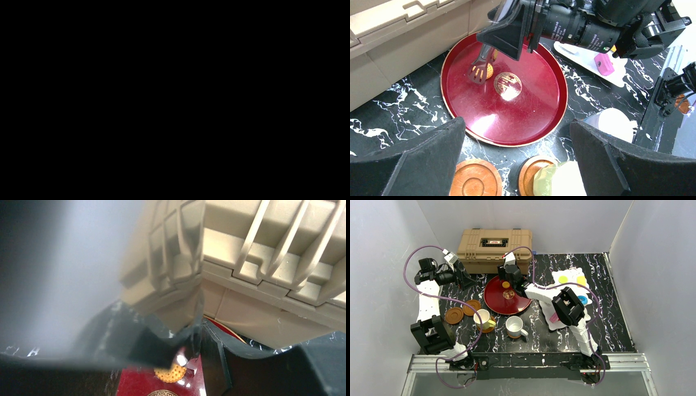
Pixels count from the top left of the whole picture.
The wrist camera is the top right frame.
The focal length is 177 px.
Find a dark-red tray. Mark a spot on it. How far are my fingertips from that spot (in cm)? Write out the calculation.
Where the fingertips would meet: pixel (516, 120), depth: about 14.9 cm
Dark-red tray: pixel (513, 118), depth: about 40.6 cm
Forward = object depth - fingertip depth = 40.6 - 14.9 = 25.7 cm
Right of the fingertips: about -1.2 cm
Down from the fingertips: about 2.6 cm
Distance = sqrt(forward^2 + right^2 + down^2) = sqrt(25.7^2 + (-1.2)^2 + 2.6^2) = 25.9 cm
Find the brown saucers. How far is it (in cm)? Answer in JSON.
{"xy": [474, 181], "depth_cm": 33.3}
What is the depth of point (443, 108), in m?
0.37
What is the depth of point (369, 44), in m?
0.21
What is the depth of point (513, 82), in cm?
44.0
